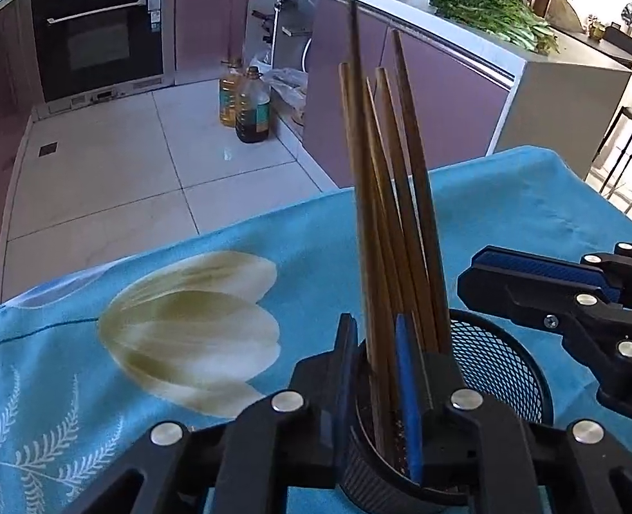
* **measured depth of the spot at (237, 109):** 171.0 centimetres
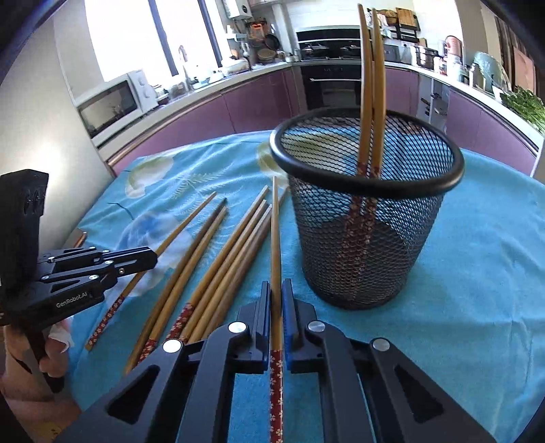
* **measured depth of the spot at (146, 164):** 36.3 centimetres
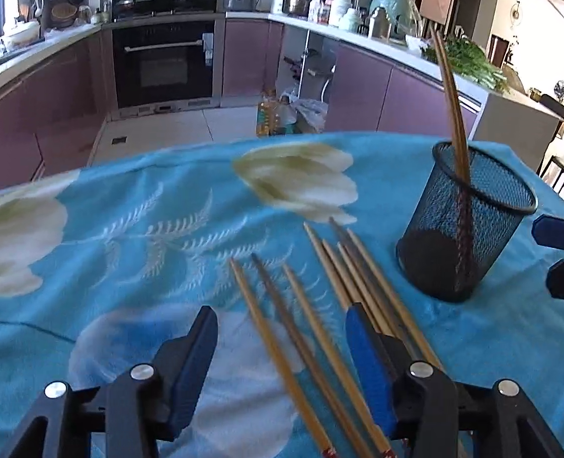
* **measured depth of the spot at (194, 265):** 21.4 centimetres
